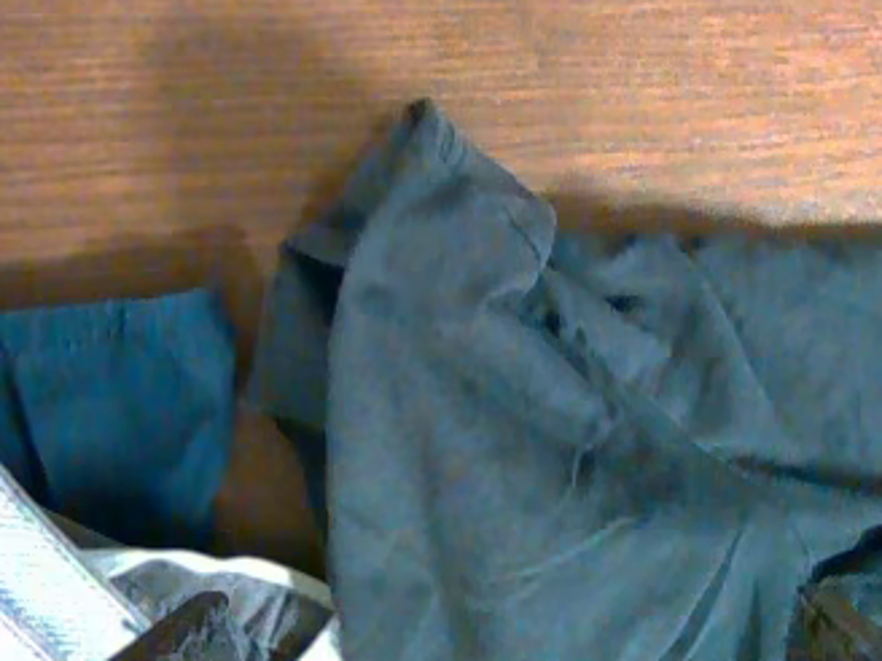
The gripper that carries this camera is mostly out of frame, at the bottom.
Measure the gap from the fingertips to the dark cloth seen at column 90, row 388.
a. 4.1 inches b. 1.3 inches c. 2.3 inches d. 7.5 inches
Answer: d.
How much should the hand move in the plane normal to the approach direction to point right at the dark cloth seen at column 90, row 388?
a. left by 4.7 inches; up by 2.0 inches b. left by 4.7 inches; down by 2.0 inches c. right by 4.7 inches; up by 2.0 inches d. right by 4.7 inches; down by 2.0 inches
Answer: b.
